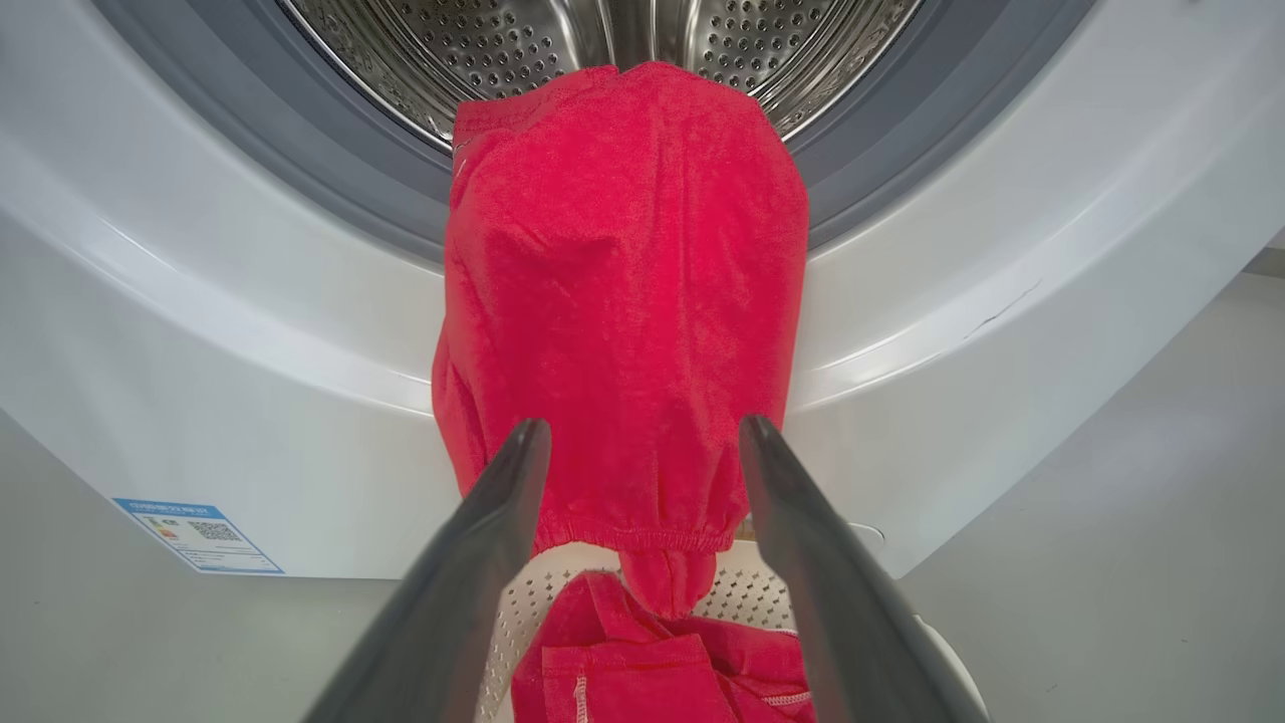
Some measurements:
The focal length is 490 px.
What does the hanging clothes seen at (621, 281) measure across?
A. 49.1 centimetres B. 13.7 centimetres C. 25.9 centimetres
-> B. 13.7 centimetres
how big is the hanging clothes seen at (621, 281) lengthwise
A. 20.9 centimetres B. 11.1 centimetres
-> A. 20.9 centimetres
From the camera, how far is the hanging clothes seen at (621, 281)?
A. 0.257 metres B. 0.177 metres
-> B. 0.177 metres
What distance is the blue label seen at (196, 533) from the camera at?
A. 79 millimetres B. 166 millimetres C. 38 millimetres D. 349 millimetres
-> D. 349 millimetres
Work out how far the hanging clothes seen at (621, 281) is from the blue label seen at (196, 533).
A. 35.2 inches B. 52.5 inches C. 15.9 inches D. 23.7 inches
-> C. 15.9 inches
